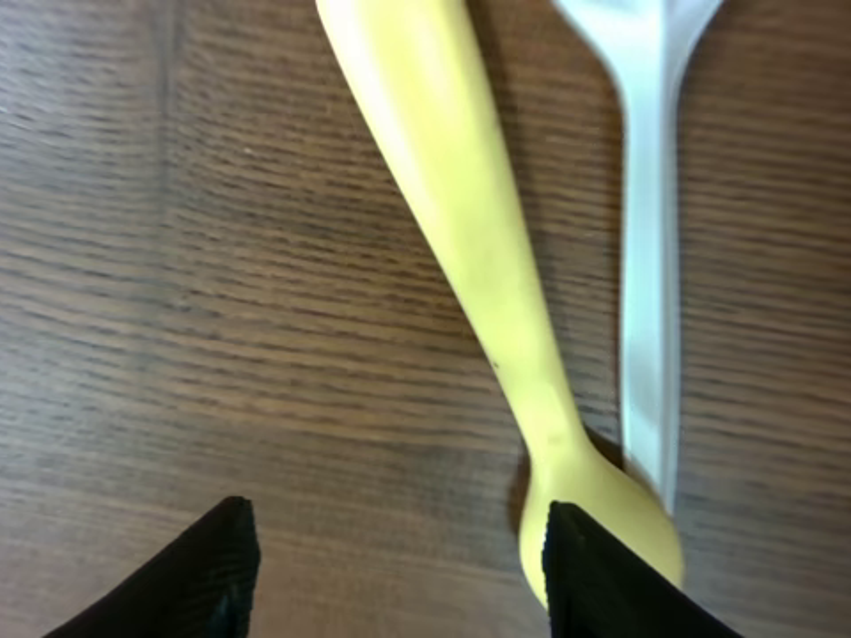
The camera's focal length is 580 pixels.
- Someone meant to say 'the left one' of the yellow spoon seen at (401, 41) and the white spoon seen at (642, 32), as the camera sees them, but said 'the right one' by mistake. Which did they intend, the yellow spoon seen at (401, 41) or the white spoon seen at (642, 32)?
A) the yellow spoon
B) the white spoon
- A
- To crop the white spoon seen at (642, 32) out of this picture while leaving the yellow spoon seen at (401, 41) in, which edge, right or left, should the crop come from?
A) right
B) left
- A
